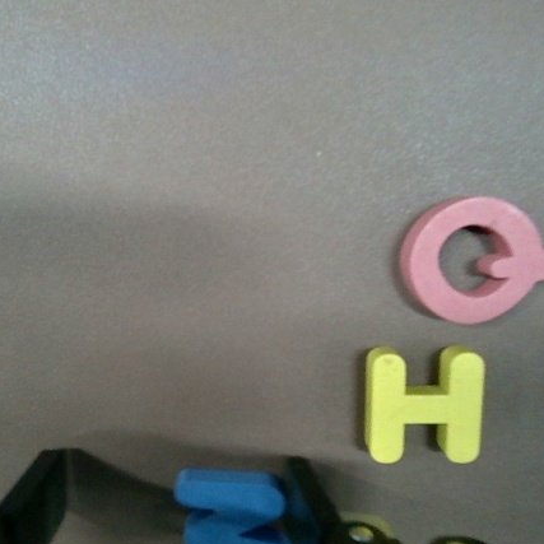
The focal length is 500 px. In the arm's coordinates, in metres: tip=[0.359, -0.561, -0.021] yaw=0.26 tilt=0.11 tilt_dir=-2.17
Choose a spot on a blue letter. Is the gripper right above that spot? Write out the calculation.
Blue letter: at (233, 531)
Going straight down, the gripper lands at: (174, 487)
Gap right in the image ~ 0.021 m
Gap up in the image ~ 0.001 m
Image right, in the arm's axes = (cos(yaw), sin(yaw)) = (cos(0.26), sin(0.26)) = (0.966, 0.257)
Image up, in the arm's axes = (-sin(yaw), cos(yaw)) = (-0.257, 0.966)
Move = gap right * image right + gap up * image up = 0.021 * (0.966, 0.257) + 0.001 * (-0.257, 0.966) = (0.020, 0.006) m
New position = tip + move = (0.359, -0.561) + (0.020, 0.006) = (0.379, -0.555) m
Distance to move = sqrt(0.020**2 + 0.006**2) = 0.021 m
Lined up (within 0.02 m)? 0.021 >= 0.02, so no
